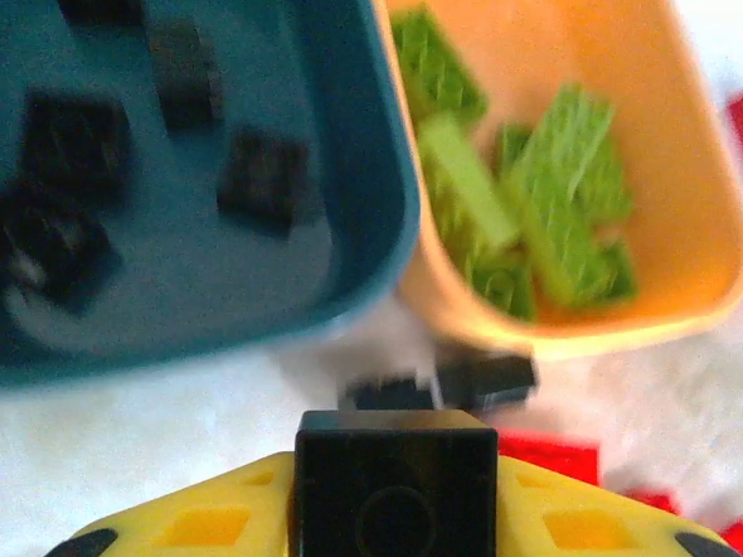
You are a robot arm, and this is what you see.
Considering only vertical motion in the image, which direction moves the gripper away from the dark teal tub at <379, 246>? Answer: down
Judging by the image, which way, down or up, should the black brick at <393, 396> go to reach the dark teal tub at <379, 246>? Answer: up
would the gripper's fingertips end up short of the dark teal tub at <379, 246> after going 49 millimeters forward? Return a boolean. Answer: true
Can you tell me whether moving the gripper 50 millimeters forward would bring its fingertips beyond the black brick at <393, 396>? Return a boolean. Answer: false
